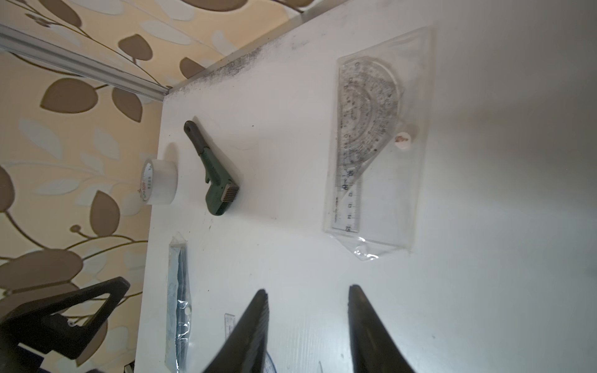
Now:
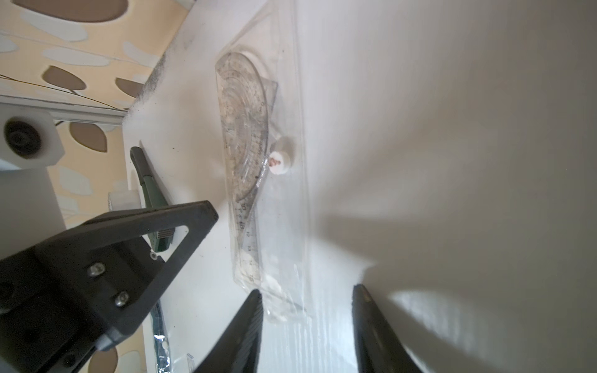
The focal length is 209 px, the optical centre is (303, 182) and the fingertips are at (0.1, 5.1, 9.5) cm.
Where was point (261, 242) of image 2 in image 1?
[364, 200]
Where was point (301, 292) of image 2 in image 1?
[404, 235]
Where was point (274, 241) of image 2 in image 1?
[380, 199]
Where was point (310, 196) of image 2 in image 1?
[428, 165]
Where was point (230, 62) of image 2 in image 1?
[359, 67]
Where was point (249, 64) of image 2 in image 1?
[382, 70]
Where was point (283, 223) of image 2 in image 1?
[393, 185]
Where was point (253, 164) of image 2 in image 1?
[371, 141]
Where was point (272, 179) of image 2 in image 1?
[390, 152]
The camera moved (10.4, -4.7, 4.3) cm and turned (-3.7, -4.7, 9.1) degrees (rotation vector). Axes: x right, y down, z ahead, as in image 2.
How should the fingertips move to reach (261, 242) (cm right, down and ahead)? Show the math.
In image 1: (364, 200)
Lens distortion: small
Without the rotation = (364, 200) rotated by (3.7, 4.7, -9.1) degrees = (384, 175)
Parallax in x = 384 − 261 = 123 px
Pixels from centre = 384 − 303 = 81 px
Depth = (focal length × move right − pixels from centre × move ahead) / parallax = (209 × 10.4 − 81 × 4.3) / 123 = (2173.6 − 348.3) / 123 = 1825.3 / 123 = 14.8 cm
Right of the camera ≈ -3.0 cm
Down from the camera ≈ 4.0 cm
From the fingertips = (right, down, depth) − fingertips = (-3.0, 4.0, 14.8) − (0.1, 5.1, 9.5) = (-3.1, -1.1, 5.3) cm
If I closed now, would that point be between the fingertips? no
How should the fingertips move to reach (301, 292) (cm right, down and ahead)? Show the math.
In image 1: (404, 235)
Lens distortion: small
Without the rotation = (404, 235) rotated by (3.7, 4.7, -9.1) degrees = (431, 205)
Parallax in x = 431 − 301 = 130 px
Pixels from centre = 431 − 303 = 128 px
Depth = (focal length × move right − pixels from centre × move ahead) / parallax = (209 × 10.4 − 128 × 4.3) / 130 = (2173.6 − 550.4) / 130 = 1623.2 / 130 = 12.5 cm
Right of the camera ≈ -0.1 cm
Down from the camera ≈ 6.1 cm
From the fingertips = (right, down, depth) − fingertips = (-0.1, 6.1, 12.5) − (0.1, 5.1, 9.5) = (-0.2, 1.0, 3.0) cm
If I closed now, would that point be between the fingertips? no
